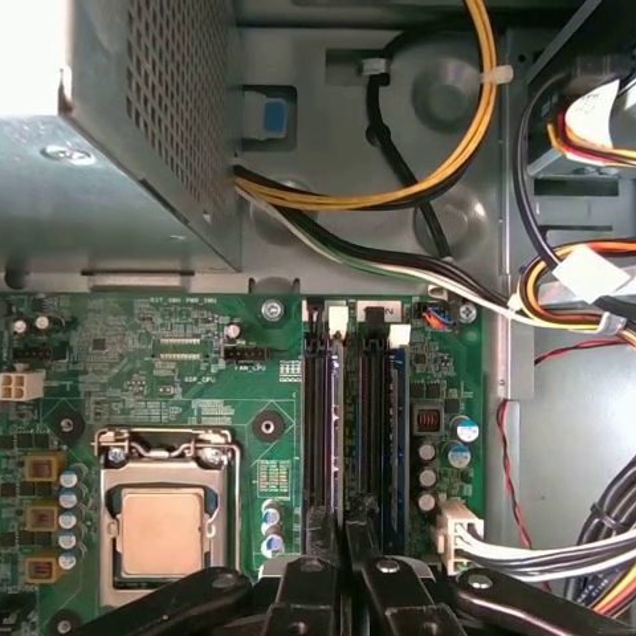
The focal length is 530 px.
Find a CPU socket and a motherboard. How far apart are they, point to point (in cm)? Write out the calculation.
CPU socket: pixel (168, 482), depth ≈ 19.0 cm
Motherboard: pixel (98, 447), depth ≈ 19.1 cm
Gap across the image ≈ 2.9 cm
Depth gap = 19.1 - 19.0 = 0.1 cm
Straight-line distance = √(gap across the image² + depth gap²) = √(2.9² + 0.1²) = 2.9 cm
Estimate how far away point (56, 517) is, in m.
0.19
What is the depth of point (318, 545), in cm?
12.5
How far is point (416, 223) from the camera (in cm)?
20.6
